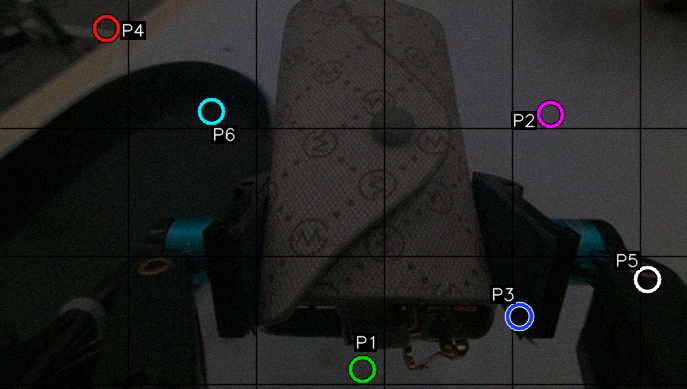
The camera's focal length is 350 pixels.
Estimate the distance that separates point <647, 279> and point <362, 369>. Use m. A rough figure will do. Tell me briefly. 0.13 m or so.
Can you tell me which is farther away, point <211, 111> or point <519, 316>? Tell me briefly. Point <211, 111> is deeper.
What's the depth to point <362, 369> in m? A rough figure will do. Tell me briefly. 0.17 m, roughly.
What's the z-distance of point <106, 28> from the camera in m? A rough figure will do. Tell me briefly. Somewhere near 1.55 m.
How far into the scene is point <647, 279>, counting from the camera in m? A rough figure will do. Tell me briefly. I'd estimate 0.06 m.
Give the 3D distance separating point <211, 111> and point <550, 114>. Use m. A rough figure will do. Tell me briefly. Roughly 0.26 m in a straight line.
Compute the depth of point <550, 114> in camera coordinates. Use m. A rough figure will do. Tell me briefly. The camera is 0.26 m from point <550, 114>.
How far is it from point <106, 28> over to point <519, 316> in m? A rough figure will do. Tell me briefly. Best guess: 1.99 m.
